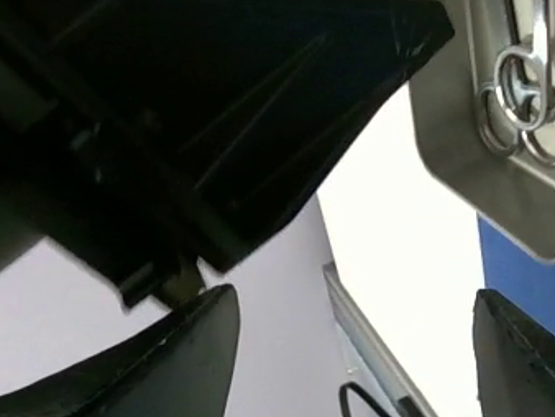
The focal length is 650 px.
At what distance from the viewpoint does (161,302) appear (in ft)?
0.481

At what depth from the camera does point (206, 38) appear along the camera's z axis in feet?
0.441

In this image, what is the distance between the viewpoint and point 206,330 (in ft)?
0.406

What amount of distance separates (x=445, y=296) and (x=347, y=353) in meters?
0.396

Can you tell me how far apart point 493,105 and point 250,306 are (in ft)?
1.666

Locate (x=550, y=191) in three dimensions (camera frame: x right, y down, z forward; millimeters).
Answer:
(91, -6, 205)

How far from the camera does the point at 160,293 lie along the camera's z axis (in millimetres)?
144

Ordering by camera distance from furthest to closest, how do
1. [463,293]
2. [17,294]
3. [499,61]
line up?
[17,294] → [463,293] → [499,61]

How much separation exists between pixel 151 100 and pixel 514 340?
8.4cm

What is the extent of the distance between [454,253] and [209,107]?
0.216m

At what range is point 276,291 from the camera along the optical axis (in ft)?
2.323

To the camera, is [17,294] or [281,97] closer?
[281,97]

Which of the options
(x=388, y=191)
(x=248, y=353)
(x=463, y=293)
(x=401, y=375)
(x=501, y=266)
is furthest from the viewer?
(x=248, y=353)

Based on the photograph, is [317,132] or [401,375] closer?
[317,132]

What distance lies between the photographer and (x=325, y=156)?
155 mm

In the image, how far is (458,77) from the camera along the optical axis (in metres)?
0.232

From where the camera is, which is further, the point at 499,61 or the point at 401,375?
the point at 401,375

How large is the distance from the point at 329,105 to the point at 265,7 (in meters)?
0.028

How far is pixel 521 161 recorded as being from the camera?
0.732ft

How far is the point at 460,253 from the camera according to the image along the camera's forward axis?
1.037ft

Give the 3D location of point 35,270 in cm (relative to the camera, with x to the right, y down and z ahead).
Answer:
(-21.6, 5.6, 61.8)

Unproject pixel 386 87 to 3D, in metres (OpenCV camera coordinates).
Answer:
(0.027, -0.030, 0.158)

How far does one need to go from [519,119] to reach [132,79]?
5.44 inches
